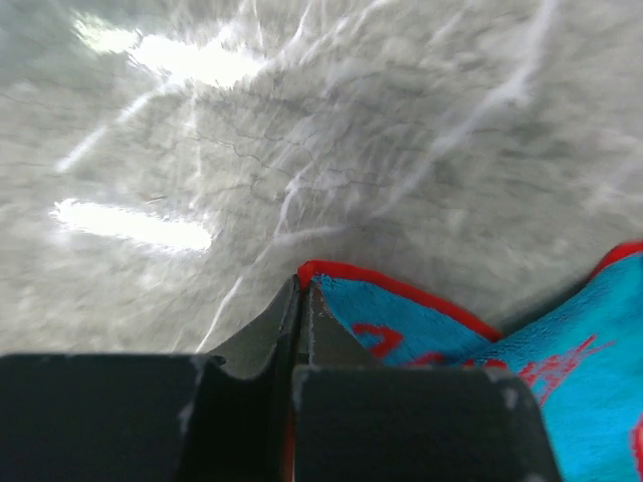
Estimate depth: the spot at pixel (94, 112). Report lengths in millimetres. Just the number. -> 138
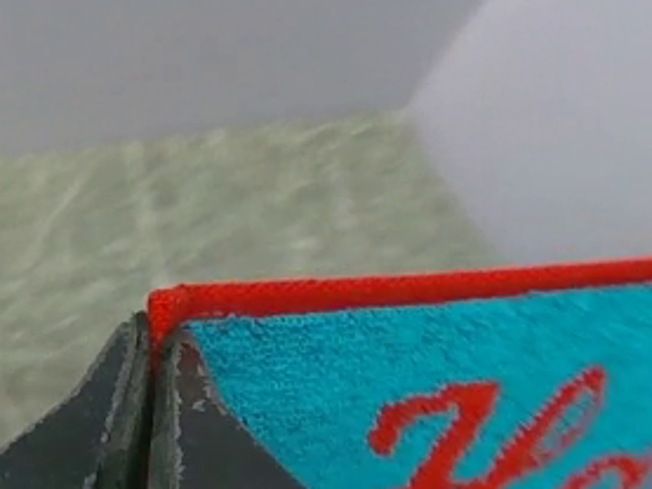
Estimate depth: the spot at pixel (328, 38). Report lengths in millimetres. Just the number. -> 865
